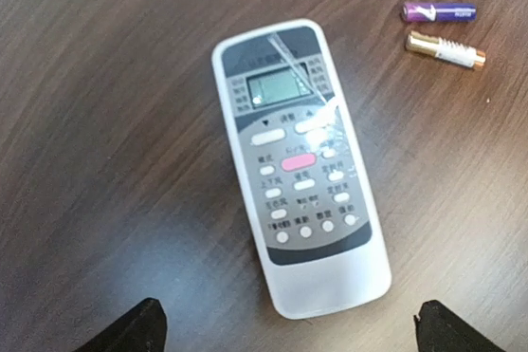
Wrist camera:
If I crop a thin strip at a time from the right side, which of the dark blue-purple battery near <417, 11> or the remote stays in the picture longer? Answer: the remote
In the camera image, the remote is absent from which side of the small gold-brown cylindrical battery near <434, 46>: left or right? Answer: right
Suppose the small gold-brown cylindrical battery near <434, 46> was the goal and the gripper had been traveling to the left as the camera sees it. Has it overshot or stopped short? Answer: overshot
